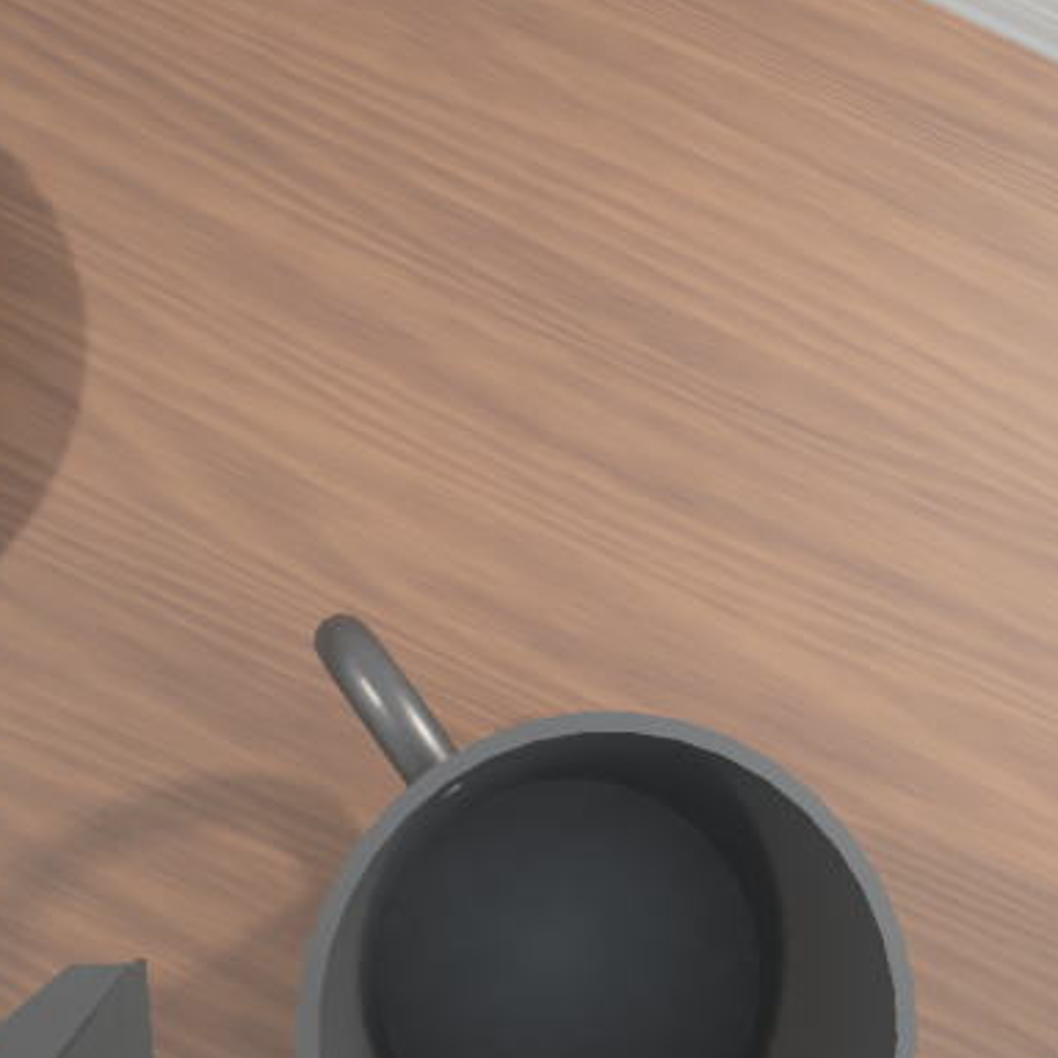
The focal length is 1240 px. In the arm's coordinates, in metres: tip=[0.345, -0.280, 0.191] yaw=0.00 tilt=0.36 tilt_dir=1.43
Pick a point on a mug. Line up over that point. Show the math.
Mug: pixel (598, 1015)
Where the gripper would land: (556, 948)
Error right in the image ≈ 0.008 m
Error up in the image ≈ -0.014 m
Image right, in the arm's axes = (cos(yaw), sin(yaw)) = (cos(0.00), sin(0.00)) = (1.000, 0.000)
Image up, in the arm's axes = (-sin(yaw), cos(yaw)) = (0.000, 1.000)
Move = error right × image right + error up × image up = 0.008 × (1.000, 0.000) + (-0.014) × (0.000, 1.000) = (0.008, -0.014) m
Target = tip + move = (0.345, -0.280) + (0.008, -0.014) = (0.353, -0.294) m
Length of the move = √(0.008² + (-0.014)²) = 0.016 m
Lined up before the move (within 0.02 m)? 0.016 < 0.02, so yes
